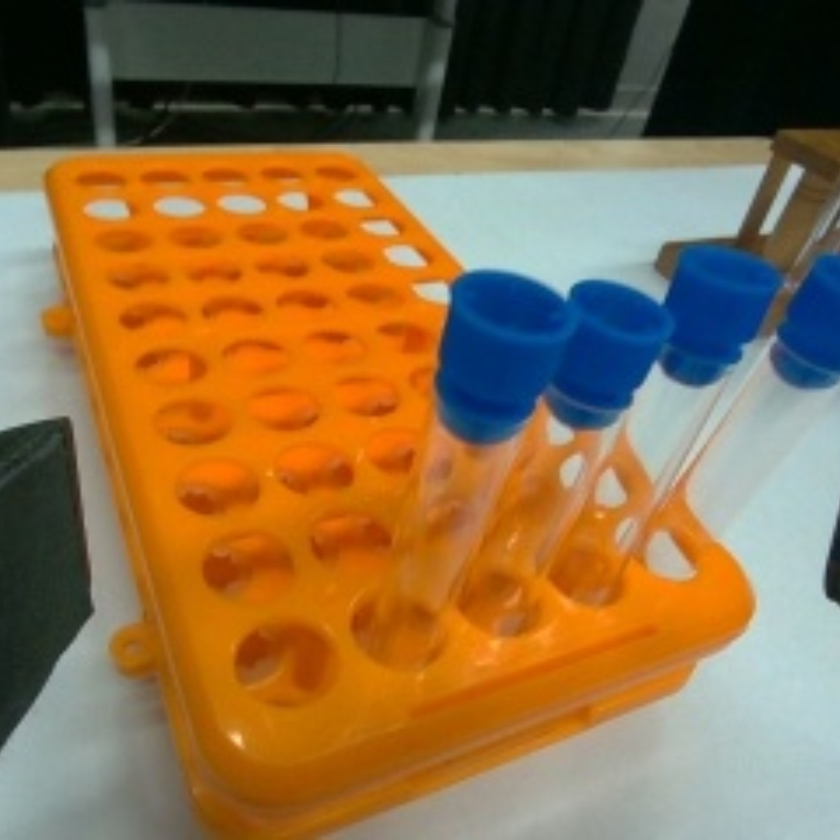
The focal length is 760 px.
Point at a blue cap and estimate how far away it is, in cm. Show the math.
Location: (512, 323)
Endpoints: (456, 432), (525, 279)
Span in pixels = √((525 − 456)² + (432 − 279)²) = 168 px
Actual span ≈ 2.2 cm
Depth = focal length × actual span / span in pixels = 760 × 2.2 / 168 = 10.0 cm
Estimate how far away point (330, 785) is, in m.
0.127
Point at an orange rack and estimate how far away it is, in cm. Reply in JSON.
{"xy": [257, 274], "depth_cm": 23.7}
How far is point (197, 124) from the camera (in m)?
2.025
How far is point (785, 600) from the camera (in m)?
0.232
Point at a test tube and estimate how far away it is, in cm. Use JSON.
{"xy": [624, 323], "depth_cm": 11.5}
